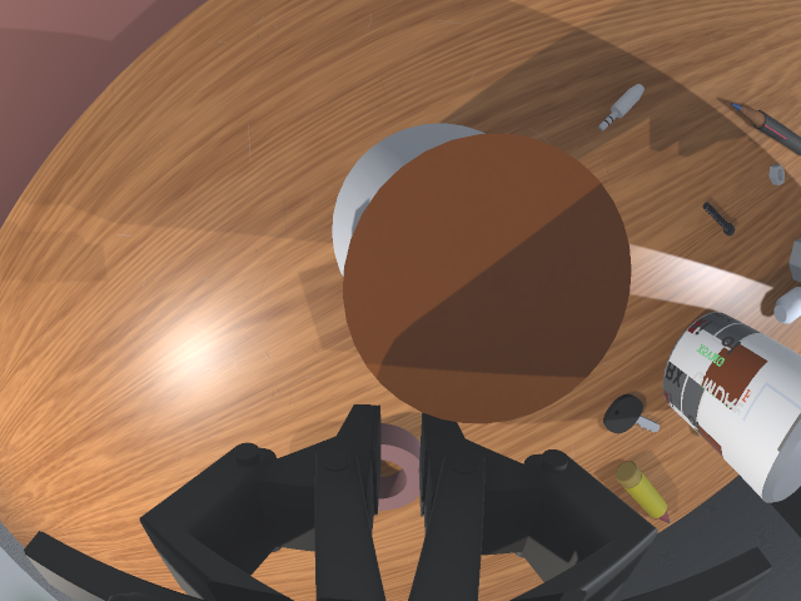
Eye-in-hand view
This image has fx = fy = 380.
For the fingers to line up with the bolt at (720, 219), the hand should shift 189 millimetres right.
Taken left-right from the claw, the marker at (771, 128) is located 237 millimetres right.
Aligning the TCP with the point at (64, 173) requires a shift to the left.
